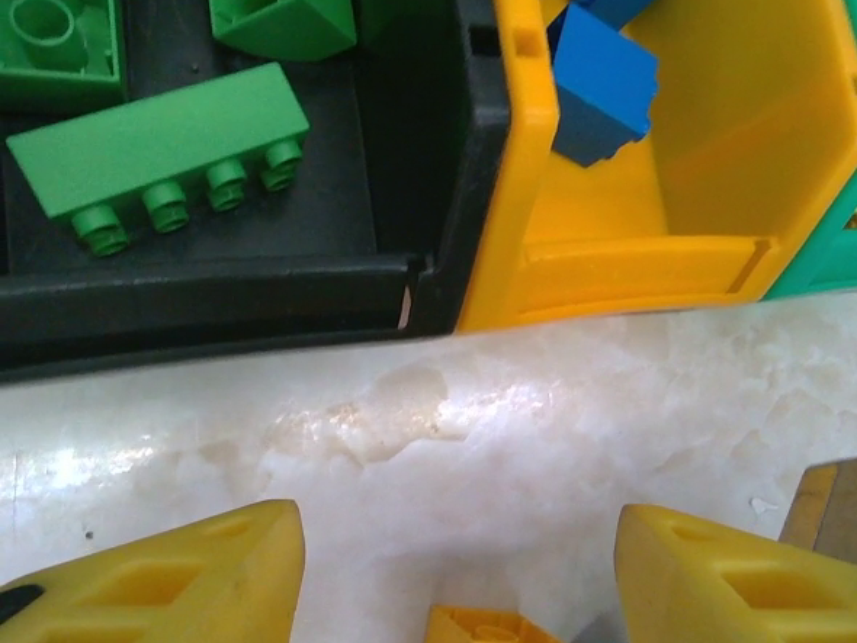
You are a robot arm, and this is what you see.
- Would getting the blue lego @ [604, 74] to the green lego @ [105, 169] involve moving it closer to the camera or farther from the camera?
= closer
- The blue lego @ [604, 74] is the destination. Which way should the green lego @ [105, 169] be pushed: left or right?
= right
